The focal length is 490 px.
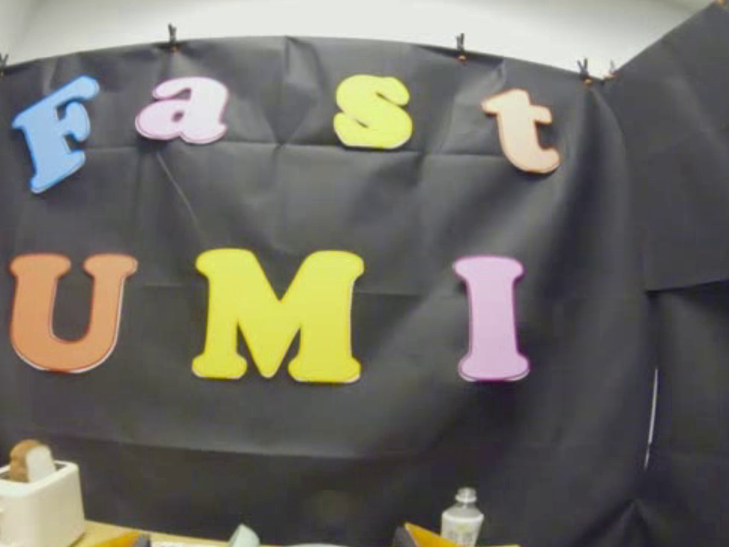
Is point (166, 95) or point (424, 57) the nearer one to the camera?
point (166, 95)

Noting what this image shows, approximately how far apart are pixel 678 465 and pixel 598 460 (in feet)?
0.67

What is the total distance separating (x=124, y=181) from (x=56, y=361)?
1.637 ft

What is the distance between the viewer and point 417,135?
1140mm

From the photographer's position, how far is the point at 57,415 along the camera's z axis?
2.765 ft

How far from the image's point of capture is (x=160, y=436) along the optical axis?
0.87 meters

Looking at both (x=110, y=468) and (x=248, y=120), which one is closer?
(x=110, y=468)

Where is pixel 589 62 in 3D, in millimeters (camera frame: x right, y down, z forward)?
(775, -825, 1322)

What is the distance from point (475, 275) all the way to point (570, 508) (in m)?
0.65

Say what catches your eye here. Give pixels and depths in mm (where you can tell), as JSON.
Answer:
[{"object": "white toaster", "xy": [27, 510], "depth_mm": 484}, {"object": "small clear bottle", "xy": [460, 520]}]

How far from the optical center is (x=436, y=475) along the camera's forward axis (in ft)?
3.00

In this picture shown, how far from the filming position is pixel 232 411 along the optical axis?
0.91 m

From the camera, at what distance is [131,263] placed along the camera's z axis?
961 millimetres

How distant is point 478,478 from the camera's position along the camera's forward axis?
0.92m

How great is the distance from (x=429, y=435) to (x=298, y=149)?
2.536ft

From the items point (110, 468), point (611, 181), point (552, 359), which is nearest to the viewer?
point (110, 468)

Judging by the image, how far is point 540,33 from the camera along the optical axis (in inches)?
53.20

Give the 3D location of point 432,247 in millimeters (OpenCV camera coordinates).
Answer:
(148, -68, 1052)
